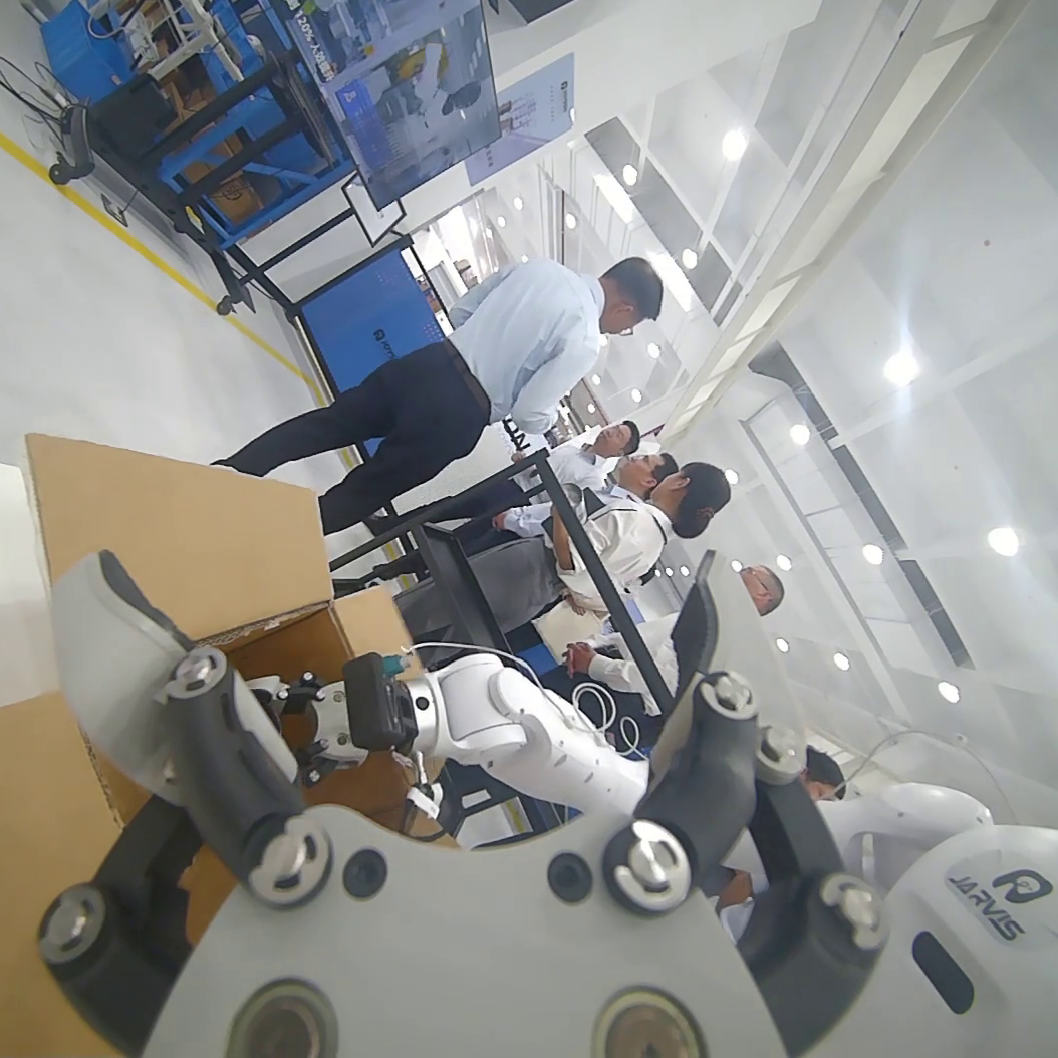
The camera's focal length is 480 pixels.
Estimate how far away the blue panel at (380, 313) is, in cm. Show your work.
Real size ~ 87.9 cm
Edge pixels: (317, 348), (421, 291)
Size in the image = sqrt((421 - 317)**2 + (348 - 291)**2) = 119 px
Depth = focal length * real size / size in the image = 480 * 87.9 / 119 = 354.6 cm
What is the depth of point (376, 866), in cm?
5.7
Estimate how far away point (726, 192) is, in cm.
450.8
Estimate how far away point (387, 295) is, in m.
3.448
